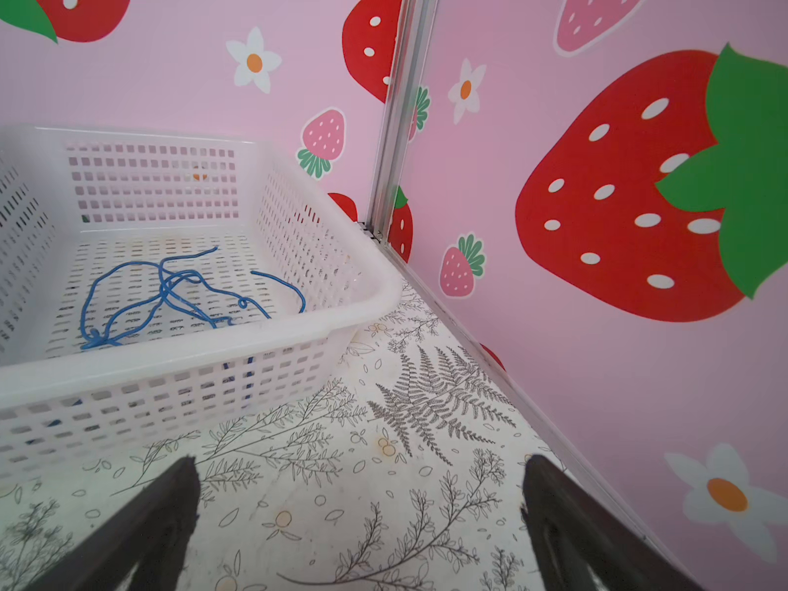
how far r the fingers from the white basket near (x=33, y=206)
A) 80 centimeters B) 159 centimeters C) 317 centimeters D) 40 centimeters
D) 40 centimeters
